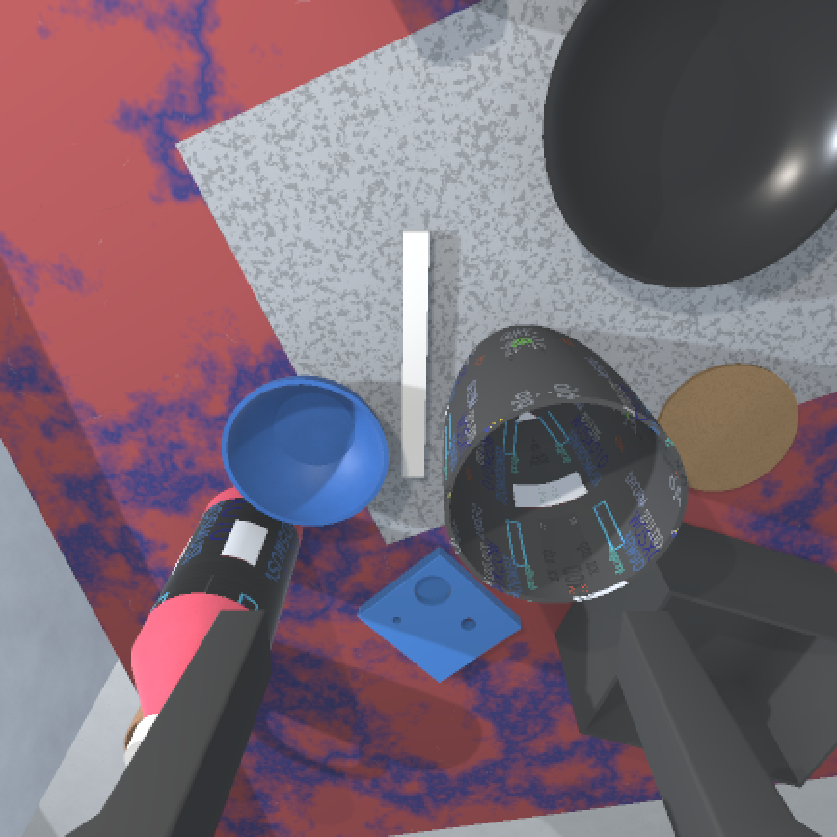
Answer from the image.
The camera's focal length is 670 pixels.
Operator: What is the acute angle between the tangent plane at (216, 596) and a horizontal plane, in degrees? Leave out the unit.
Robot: 90
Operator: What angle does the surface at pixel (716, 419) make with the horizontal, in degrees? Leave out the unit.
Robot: 0
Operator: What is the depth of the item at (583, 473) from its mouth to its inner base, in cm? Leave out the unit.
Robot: 14.6
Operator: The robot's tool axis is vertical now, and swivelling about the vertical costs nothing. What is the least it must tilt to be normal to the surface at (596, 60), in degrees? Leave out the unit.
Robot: 36
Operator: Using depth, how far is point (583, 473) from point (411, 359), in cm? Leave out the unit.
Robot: 11.8
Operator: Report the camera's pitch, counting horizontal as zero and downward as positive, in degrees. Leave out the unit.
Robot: 65
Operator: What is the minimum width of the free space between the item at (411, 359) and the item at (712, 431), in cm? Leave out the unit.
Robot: 14.6
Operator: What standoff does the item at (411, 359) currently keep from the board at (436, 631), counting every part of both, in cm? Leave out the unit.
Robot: 6.1
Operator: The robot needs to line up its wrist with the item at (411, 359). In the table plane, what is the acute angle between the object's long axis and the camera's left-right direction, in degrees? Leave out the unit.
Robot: 89
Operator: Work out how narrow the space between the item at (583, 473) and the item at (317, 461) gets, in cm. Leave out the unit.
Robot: 4.0
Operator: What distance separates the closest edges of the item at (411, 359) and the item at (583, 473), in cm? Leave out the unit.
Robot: 2.1
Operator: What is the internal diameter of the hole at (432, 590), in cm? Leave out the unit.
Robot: 2.6
